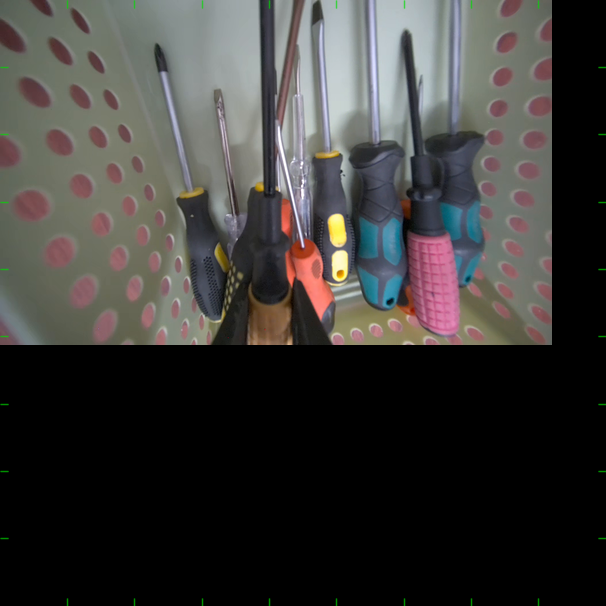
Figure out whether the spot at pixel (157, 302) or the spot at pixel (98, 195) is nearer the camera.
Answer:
spot at pixel (98, 195)
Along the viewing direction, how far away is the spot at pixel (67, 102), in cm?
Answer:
6.8
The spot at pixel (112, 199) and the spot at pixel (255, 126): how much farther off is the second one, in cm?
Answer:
4.3
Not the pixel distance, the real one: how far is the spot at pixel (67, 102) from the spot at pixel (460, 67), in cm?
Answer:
19.7
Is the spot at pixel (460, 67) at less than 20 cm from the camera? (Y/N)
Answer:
Y
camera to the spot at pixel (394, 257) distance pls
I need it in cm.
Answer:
12.0
